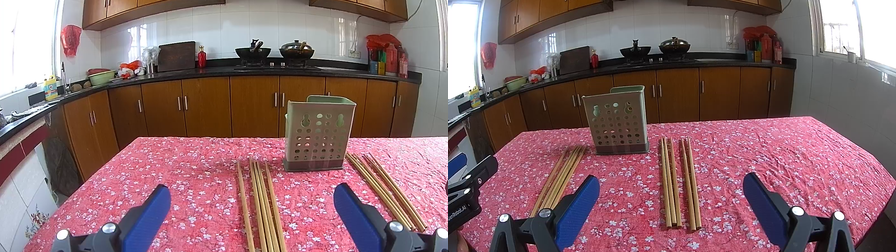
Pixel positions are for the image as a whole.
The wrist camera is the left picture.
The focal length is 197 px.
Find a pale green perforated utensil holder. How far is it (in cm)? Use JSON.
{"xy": [319, 138], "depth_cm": 34.9}
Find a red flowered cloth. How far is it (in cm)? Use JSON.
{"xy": [197, 179], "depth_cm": 34.8}
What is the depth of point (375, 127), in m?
1.57
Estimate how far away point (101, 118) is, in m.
1.28
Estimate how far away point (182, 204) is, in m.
0.28
